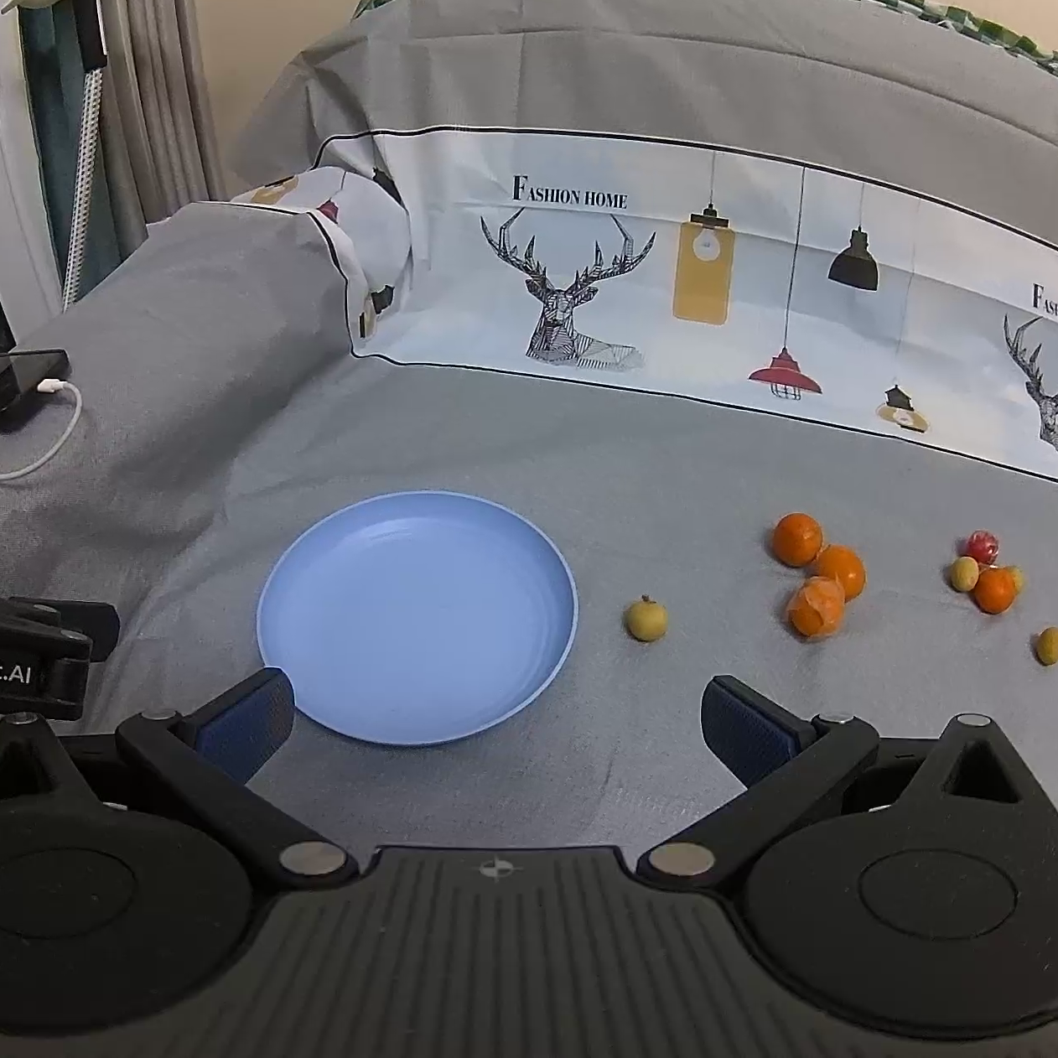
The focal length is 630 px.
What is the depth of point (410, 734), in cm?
33.5
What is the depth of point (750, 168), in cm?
53.7
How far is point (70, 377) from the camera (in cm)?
33.8
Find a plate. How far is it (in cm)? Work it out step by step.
Position in the image: (419, 617)
Edge pixels: (256, 618), (577, 618)
Size in pixels = 577 - 256 = 321 px
Physical size ≈ 19.8 cm
Distance from the camera = focal length · physical size / size in pixels = 630 · 19.8 / 321 = 38.9 cm
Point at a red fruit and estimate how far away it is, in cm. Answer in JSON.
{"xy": [982, 545], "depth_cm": 40.2}
